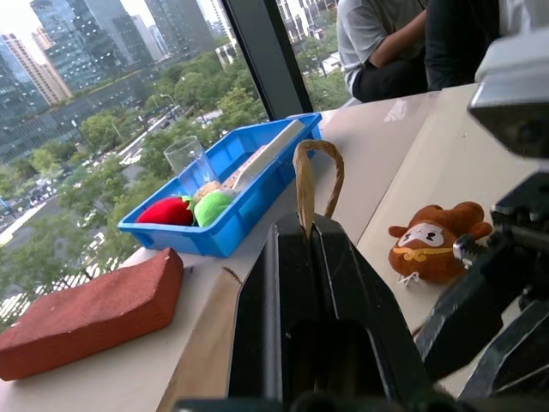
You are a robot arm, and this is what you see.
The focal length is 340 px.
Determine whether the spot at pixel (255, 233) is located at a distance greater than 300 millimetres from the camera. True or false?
True
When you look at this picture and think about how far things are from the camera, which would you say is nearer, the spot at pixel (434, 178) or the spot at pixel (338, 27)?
spot at pixel (434, 178)
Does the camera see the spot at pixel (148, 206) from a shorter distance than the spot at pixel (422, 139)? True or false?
False
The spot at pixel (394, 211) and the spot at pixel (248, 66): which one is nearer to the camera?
spot at pixel (394, 211)
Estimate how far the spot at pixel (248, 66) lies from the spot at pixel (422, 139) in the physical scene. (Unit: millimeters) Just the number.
940
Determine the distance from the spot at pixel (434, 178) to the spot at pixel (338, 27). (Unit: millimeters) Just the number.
792
